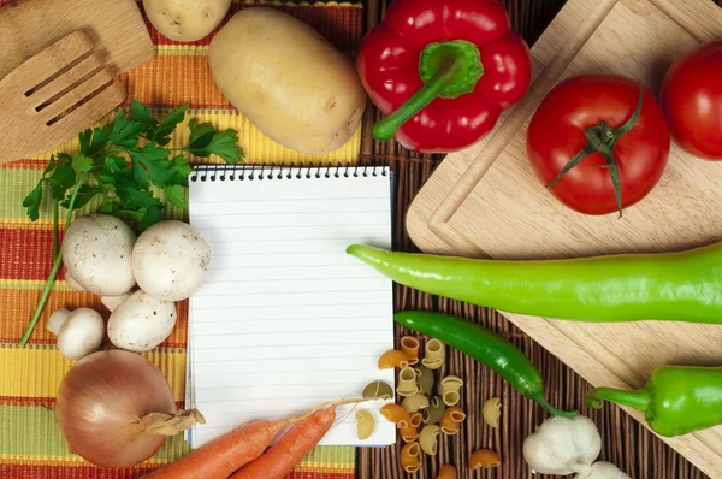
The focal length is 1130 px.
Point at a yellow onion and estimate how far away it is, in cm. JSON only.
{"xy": [118, 409], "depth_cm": 58.7}
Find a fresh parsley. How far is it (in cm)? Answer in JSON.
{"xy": [124, 172], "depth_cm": 59.7}
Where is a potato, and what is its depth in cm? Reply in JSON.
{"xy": [288, 80], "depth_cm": 57.8}
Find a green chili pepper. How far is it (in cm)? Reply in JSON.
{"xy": [483, 352], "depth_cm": 61.0}
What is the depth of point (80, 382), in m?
0.594
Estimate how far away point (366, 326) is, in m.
0.622
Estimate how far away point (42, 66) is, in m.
0.601
